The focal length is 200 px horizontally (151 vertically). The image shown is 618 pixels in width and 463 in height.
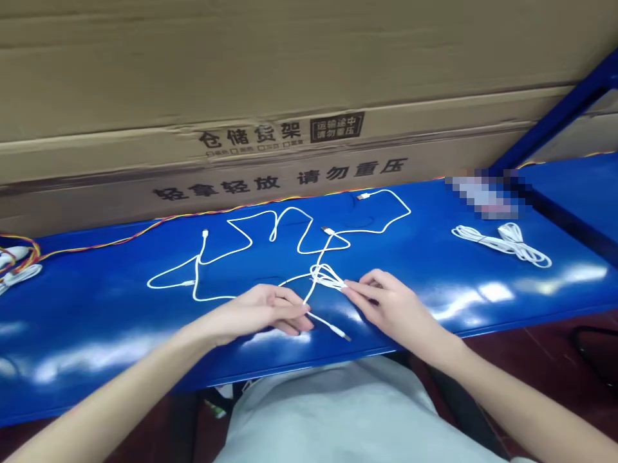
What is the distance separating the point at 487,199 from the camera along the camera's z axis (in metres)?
0.442

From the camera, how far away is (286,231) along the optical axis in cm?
41.1

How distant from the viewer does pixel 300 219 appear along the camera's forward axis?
0.430m

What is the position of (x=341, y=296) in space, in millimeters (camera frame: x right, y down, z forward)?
(51, 138, 328)

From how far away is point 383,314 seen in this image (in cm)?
26.6

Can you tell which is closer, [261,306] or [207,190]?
[261,306]

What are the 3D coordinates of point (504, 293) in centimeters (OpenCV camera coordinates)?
(31.1, 13.1, 33.1)

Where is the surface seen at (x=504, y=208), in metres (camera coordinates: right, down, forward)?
(0.397, -0.063, 0.422)

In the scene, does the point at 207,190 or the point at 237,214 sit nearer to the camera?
the point at 207,190

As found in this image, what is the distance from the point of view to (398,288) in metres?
0.277

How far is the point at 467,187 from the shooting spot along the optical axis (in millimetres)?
466

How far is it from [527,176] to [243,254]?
2.275 ft

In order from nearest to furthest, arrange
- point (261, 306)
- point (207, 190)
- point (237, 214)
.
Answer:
point (261, 306)
point (207, 190)
point (237, 214)

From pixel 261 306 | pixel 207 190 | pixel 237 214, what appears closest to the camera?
pixel 261 306

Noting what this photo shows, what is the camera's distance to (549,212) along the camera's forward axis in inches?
18.27

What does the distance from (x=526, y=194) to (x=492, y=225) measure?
19.1 cm

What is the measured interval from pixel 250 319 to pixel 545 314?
1.397 feet

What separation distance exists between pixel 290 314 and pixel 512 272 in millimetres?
386

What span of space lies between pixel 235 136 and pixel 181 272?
31.8cm

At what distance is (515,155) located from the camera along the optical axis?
1.416 ft

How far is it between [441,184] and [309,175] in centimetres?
33.2

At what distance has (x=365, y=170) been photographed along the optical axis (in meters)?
0.428
